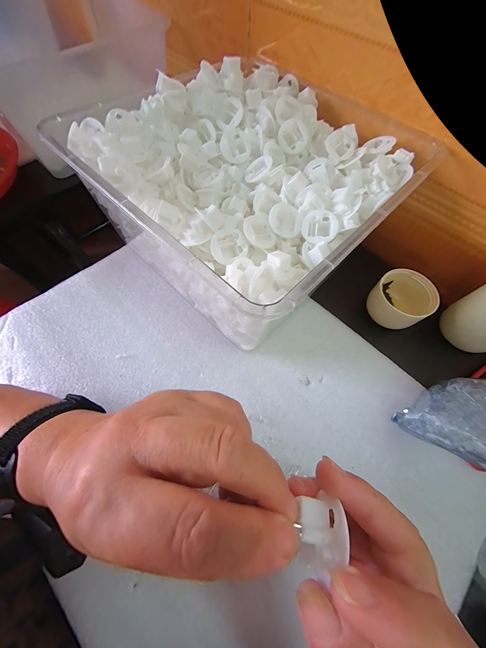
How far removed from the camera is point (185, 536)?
0.231ft

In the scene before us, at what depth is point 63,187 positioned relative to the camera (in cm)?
41.2

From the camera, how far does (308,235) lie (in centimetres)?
22.9

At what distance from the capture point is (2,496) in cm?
13.9

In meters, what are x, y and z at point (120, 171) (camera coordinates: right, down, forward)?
(-0.105, -0.130, 0.203)

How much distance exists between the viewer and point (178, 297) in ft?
1.030

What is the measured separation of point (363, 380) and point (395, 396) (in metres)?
0.037

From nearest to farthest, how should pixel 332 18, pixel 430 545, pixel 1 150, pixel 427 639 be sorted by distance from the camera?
pixel 427 639 → pixel 430 545 → pixel 332 18 → pixel 1 150

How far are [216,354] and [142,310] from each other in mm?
113

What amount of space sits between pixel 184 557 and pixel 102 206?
342 mm

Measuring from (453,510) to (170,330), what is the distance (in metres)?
0.346

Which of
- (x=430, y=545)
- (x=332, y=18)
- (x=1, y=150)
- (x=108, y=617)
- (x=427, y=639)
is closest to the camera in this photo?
(x=427, y=639)

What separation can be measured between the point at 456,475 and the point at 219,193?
14.81 inches

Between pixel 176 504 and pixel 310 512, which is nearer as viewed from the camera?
pixel 176 504

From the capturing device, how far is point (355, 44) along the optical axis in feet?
0.829

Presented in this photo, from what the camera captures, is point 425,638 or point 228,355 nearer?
point 425,638

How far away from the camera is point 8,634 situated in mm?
169

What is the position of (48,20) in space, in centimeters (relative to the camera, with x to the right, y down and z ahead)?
(-38.3, -59.6, 47.0)

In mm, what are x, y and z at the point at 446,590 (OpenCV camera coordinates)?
(174, 228, 204)

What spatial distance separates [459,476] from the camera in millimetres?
240

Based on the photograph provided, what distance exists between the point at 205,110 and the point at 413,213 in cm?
28.7

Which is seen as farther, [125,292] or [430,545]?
[125,292]

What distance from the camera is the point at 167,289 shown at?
0.320 meters
